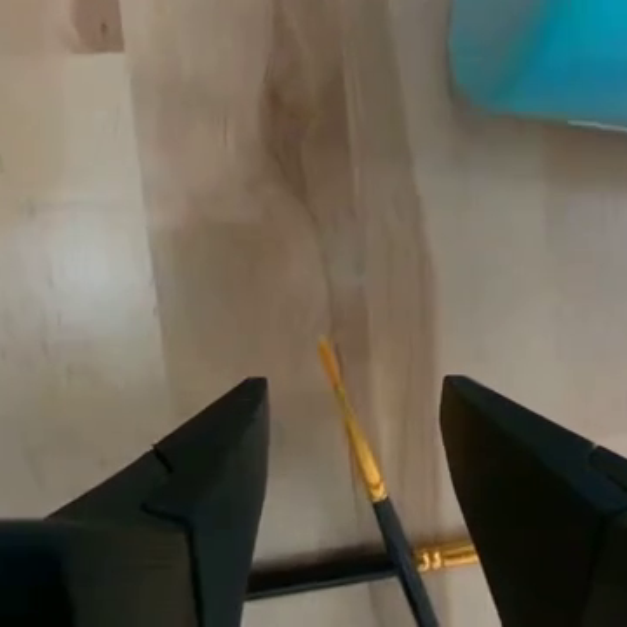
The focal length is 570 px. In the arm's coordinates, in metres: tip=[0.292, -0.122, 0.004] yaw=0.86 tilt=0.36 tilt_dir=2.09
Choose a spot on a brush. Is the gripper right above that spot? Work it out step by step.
Brush: at (368, 469)
Going straight down, the gripper lands at: (353, 392)
Offset right in the picture ≈ 0.003 m
Offset up in the picture ≈ -0.017 m
Picture right, in the arm's axes = (cos(yaw), sin(yaw)) = (cos(0.86), sin(0.86)) = (0.652, 0.758)
Picture up, in the arm's axes = (-sin(yaw), cos(yaw)) = (-0.758, 0.652)
Move = offset right · picture right + offset up · picture up = 0.003 · (0.652, 0.758) + (-0.017) · (-0.758, 0.652) = (0.015, -0.009) m
Goal = tip + move = (0.292, -0.122) + (0.015, -0.009) = (0.307, -0.131) m
Length of the move = √(0.015² + (-0.009)²) = 0.017 m
Lined up (within 0.02 m)? 0.017 < 0.02, so yes
